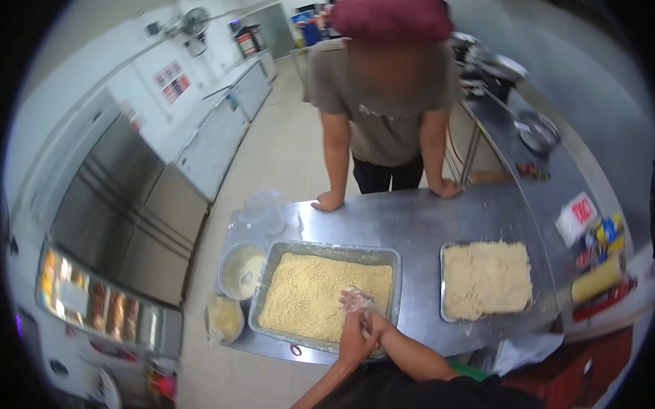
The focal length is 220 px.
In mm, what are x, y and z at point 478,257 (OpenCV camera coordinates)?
(506, 178, 588)

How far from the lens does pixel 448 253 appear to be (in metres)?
0.666

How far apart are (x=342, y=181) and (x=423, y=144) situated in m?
0.343

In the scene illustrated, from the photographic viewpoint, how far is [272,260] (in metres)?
0.743

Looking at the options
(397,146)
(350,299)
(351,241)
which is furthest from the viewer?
(351,241)

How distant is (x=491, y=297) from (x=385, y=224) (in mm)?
509

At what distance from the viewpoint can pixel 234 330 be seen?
0.647 meters

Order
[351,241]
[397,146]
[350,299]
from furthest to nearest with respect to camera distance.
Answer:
[351,241] → [397,146] → [350,299]

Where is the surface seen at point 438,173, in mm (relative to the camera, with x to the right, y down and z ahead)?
(426, -122, 753)

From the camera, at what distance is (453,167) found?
5.615 feet

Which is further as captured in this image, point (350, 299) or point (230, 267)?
point (230, 267)

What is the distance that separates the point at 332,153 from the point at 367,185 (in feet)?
1.819

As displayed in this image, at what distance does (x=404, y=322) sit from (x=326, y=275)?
1.076 feet

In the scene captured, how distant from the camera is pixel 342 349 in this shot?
43.3cm

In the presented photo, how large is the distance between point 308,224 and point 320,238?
0.095 metres

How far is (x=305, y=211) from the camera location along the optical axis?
3.273ft

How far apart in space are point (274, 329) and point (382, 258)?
0.433 m

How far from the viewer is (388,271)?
2.276 ft

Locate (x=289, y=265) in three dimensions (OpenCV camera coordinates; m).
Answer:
(-0.139, 0.222, 0.769)

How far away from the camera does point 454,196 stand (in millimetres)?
835

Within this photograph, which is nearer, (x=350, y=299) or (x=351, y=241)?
(x=350, y=299)

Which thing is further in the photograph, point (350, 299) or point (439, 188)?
point (439, 188)

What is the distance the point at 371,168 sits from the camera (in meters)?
1.158
